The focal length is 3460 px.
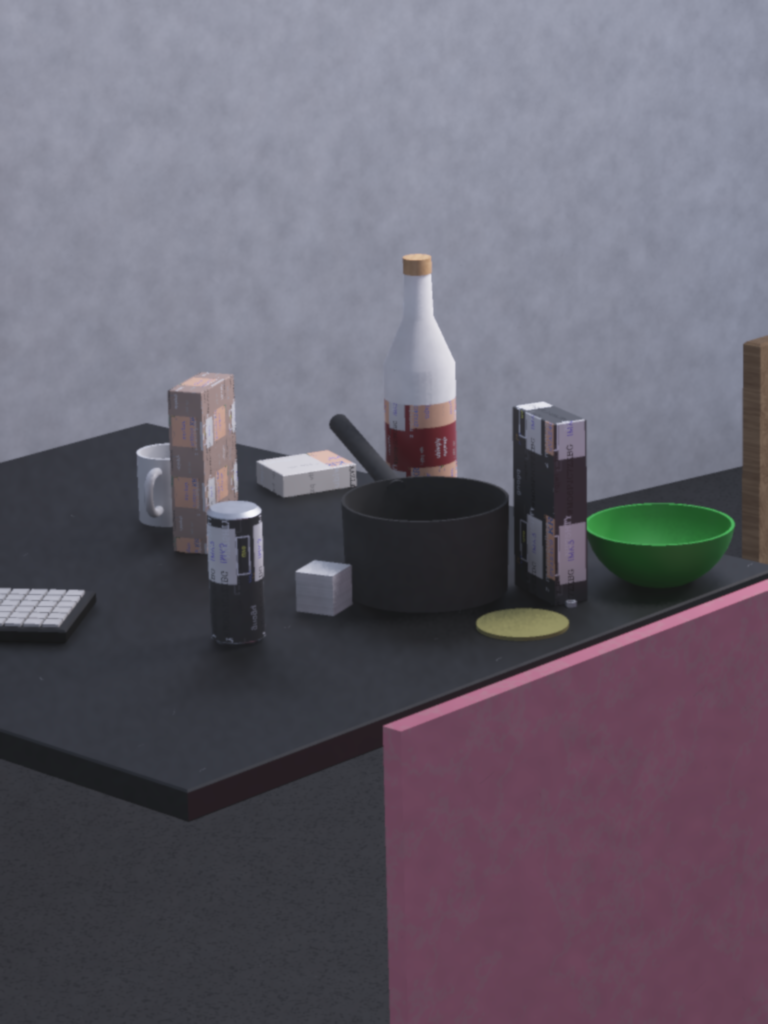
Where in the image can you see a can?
(236, 573)

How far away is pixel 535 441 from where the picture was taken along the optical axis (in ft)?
11.28

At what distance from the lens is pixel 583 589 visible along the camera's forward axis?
3.46 m

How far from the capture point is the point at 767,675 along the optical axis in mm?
3123

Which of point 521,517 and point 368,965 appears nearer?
point 521,517

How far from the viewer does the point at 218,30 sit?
248.61 inches

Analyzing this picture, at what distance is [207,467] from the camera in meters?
3.64

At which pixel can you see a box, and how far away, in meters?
[306, 473], 3.864 meters

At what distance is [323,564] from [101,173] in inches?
113.20

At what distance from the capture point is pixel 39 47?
6.10 meters

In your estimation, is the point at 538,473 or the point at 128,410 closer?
the point at 538,473

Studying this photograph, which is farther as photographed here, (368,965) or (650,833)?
(368,965)

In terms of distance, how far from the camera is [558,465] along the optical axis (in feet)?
11.20

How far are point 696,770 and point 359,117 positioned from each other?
3.63 metres

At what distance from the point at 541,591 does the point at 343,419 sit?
0.35m

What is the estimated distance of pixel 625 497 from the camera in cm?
712.4

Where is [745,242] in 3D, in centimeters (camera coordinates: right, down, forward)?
(75.3, -56.2, 720.7)

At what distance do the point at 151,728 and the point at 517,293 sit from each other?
381.9 centimetres

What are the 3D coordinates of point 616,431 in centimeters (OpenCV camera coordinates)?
(47.8, -16.5, 710.3)
